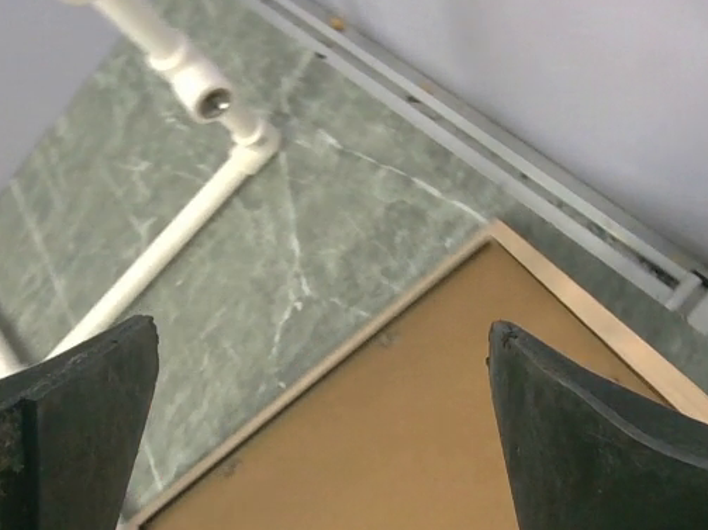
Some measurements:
Between pixel 133,61 and pixel 477,281, the one that lies farther from the camera is pixel 133,61.
distance from pixel 601,256 to pixel 133,61 is roughly 21.2 inches
The range from the camera to pixel 172,357 is 23.5 inches.
Looking through the camera, pixel 667,26 is about 11.0 inches away.
Pixel 154,309 has a depth from the camera of 24.2 inches.
In this image, the depth of pixel 390,380 is roughly 19.4 inches.
